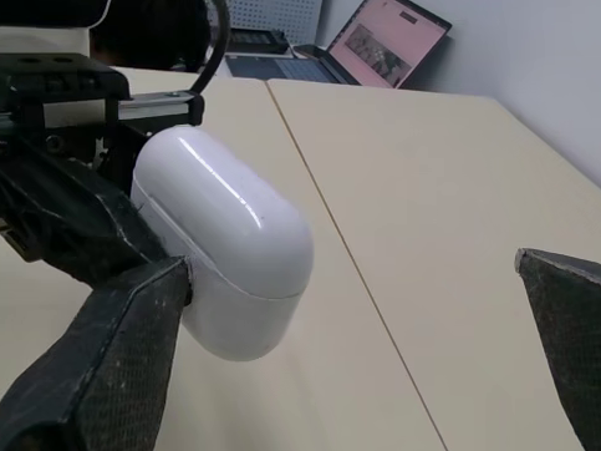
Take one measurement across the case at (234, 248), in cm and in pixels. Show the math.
Actual span ≈ 5.6 cm
Opposite edges: (184, 126), (275, 346)
Apparent span = √((275 - 184)² + (346 - 126)²) = 238 px
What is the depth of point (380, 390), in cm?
31.4
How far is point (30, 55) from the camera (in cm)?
14.4
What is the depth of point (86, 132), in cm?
14.6
